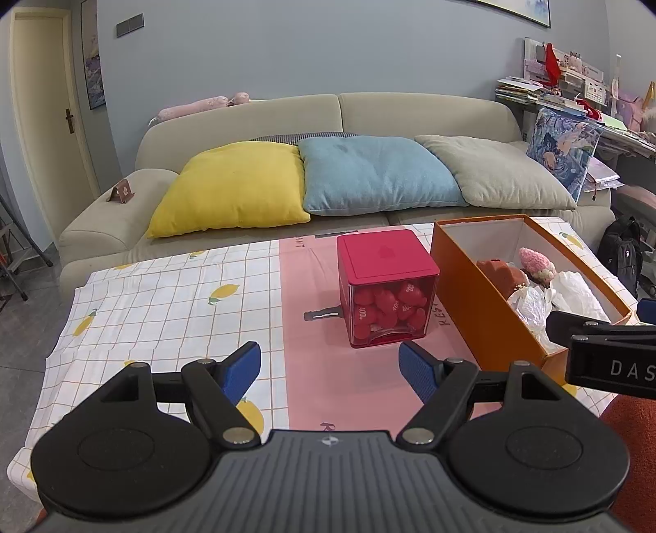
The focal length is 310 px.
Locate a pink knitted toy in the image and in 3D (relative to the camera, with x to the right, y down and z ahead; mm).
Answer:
(535,263), at (330, -19, 411)

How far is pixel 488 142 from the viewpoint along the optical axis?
3.128 ft

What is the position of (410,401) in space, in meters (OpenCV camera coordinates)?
(0.103, 0.161, 0.357)

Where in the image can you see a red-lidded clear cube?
(388, 287)

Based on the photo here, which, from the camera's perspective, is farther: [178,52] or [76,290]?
[178,52]

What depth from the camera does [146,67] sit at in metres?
1.097

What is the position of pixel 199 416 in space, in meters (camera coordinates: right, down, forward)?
(-0.036, 0.039, 0.072)

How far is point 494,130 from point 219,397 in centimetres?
170.8

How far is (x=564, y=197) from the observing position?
73.7cm

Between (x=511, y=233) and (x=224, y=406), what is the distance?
607 millimetres

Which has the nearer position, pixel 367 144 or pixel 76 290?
pixel 76 290

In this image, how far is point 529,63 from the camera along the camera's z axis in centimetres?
120.7

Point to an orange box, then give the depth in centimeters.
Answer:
[472, 295], 39.3 centimeters

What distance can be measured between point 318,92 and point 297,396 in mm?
1438

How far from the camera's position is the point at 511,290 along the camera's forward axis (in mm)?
377

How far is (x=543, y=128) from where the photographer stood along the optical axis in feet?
2.918

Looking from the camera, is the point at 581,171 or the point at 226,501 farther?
the point at 581,171

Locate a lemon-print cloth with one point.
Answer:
[164, 295]

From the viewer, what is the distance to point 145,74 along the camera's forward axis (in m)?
1.121

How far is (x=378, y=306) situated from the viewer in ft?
1.308

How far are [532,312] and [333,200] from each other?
510 millimetres

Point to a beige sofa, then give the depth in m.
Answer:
(410,111), 1.259 m
